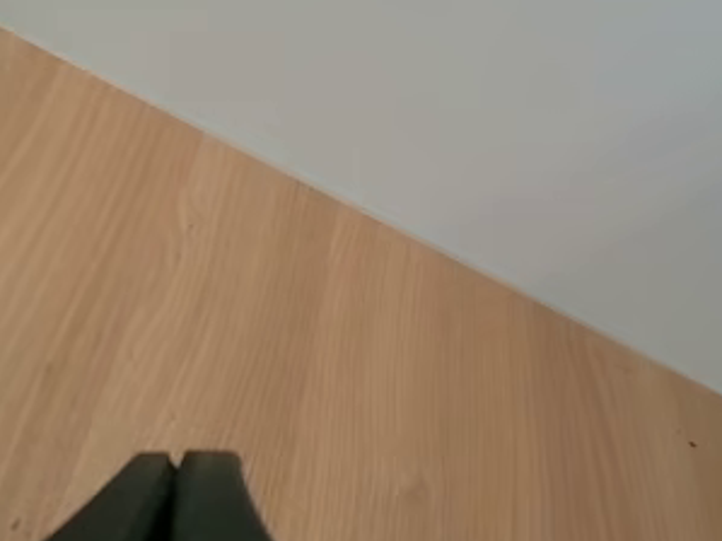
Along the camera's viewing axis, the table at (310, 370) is 0.427 metres out.
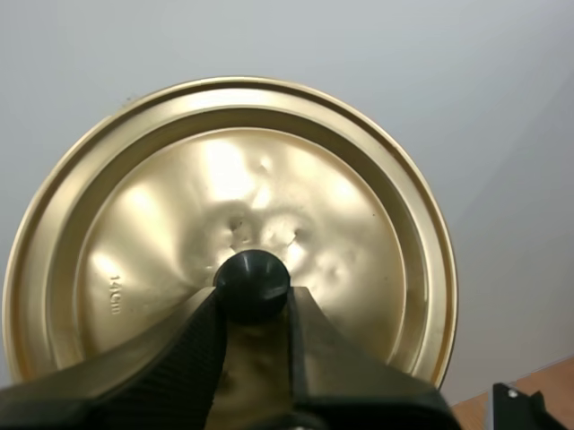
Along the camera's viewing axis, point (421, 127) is 0.488 metres out.
